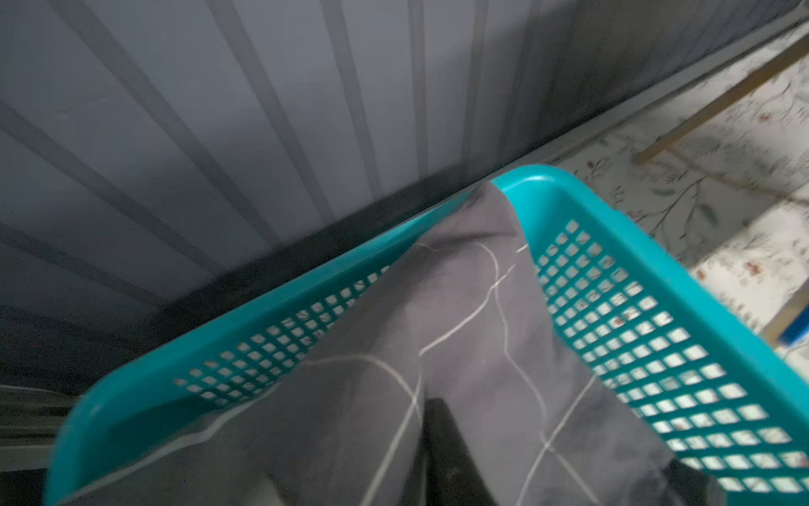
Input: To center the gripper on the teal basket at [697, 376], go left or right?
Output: Right.
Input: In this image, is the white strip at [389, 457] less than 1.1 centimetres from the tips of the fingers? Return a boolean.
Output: False
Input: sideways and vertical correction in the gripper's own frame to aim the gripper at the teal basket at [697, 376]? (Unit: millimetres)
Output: Right 170 millimetres, down 45 millimetres.
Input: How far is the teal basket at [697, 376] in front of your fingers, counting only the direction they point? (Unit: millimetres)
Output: ~52 millimetres.
